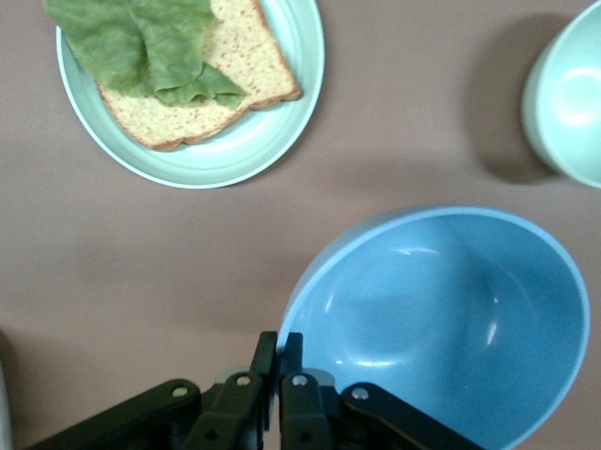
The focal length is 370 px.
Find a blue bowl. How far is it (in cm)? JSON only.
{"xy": [452, 307], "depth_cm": 19.2}
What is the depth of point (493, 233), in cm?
16.2
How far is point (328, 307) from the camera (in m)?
0.189
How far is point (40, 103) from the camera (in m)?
0.304
